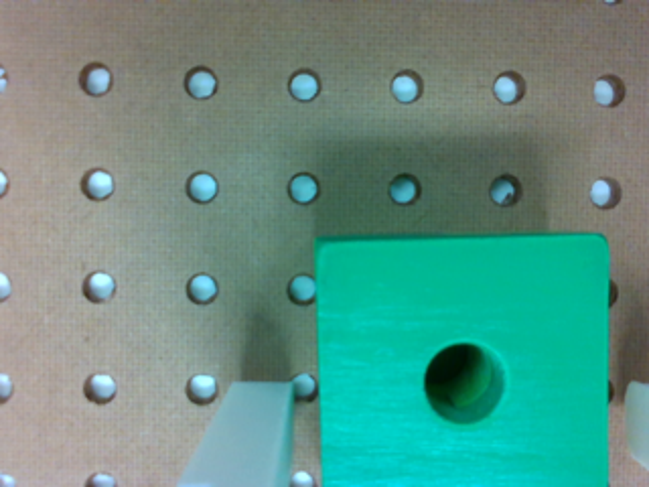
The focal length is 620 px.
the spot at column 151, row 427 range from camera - 6.2 inches
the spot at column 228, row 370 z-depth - 6.2 inches
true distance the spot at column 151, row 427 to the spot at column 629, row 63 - 5.9 inches
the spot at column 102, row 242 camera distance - 6.1 inches
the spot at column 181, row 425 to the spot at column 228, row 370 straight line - 0.7 inches
